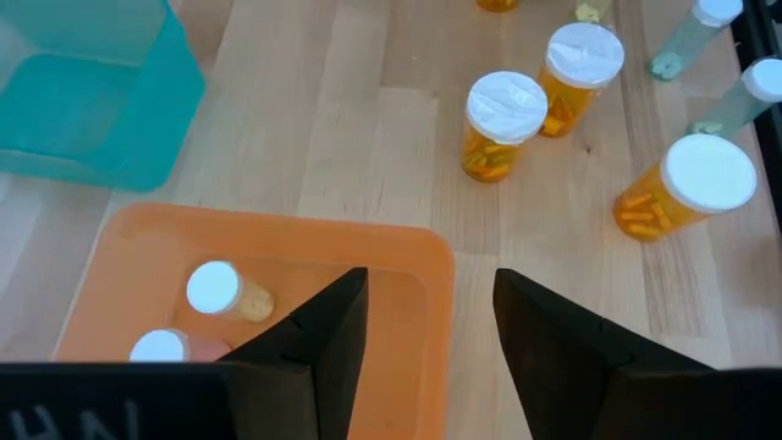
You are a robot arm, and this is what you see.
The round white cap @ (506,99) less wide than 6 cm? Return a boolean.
true
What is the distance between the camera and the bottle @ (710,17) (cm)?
25.5 cm
